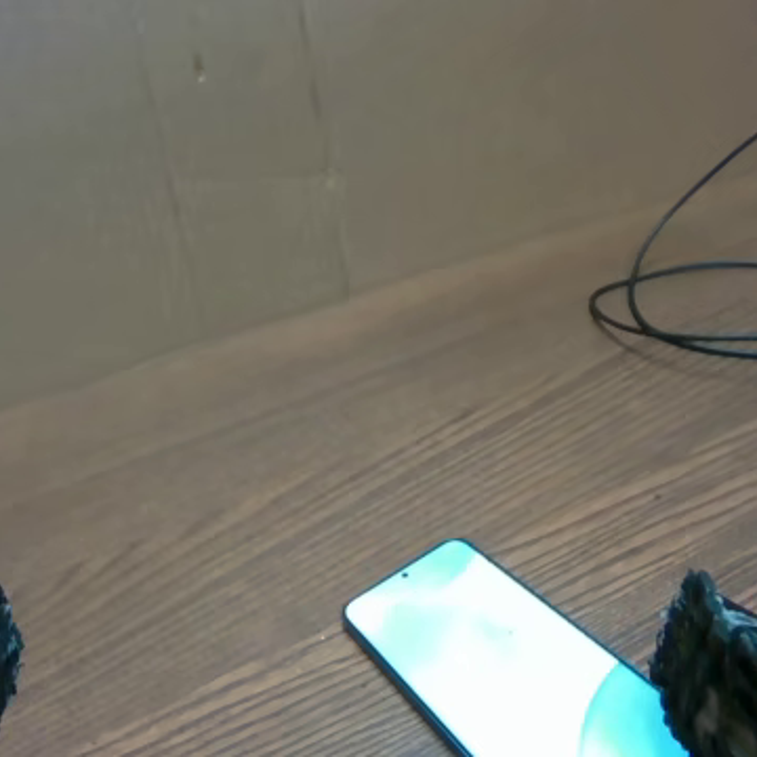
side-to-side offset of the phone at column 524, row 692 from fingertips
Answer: Right by 68 millimeters
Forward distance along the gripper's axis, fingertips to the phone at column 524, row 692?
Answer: 114 millimeters
